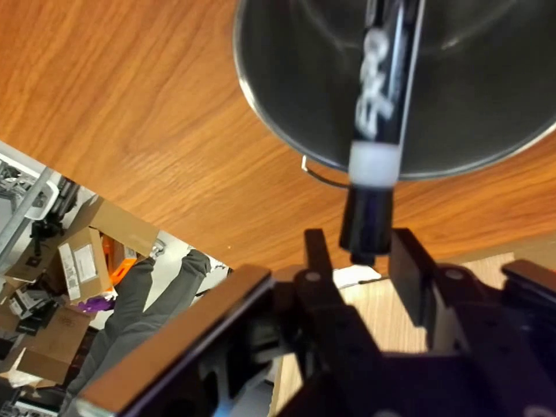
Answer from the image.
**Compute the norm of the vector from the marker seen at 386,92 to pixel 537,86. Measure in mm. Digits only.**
45

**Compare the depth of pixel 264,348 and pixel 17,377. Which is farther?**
pixel 17,377

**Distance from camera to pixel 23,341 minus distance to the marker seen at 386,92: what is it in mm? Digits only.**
2069

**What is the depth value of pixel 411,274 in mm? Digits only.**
132

